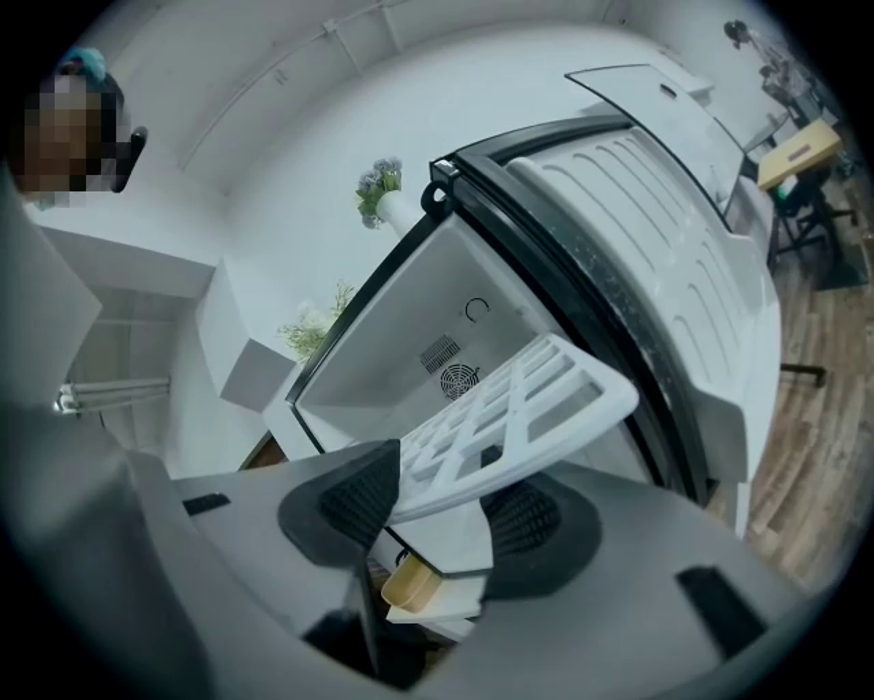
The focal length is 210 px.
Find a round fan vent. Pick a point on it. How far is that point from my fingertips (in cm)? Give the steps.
Where the fingertips would meet: pixel (424, 443), depth ≈ 10.7 cm
Round fan vent: pixel (459, 378), depth ≈ 39.8 cm
Ahead = object depth - fingertip depth = 39.8 - 10.7 = 29.1 cm
Right of the fingertips ≈ 5.1 cm
Down from the fingertips ≈ 0.9 cm
Distance = √(ahead² + right² + down²) = √(29.1² + 5.1² + 0.9²) = 29.6 cm
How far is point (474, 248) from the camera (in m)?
0.183
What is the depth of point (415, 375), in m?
0.445
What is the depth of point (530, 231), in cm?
12.0
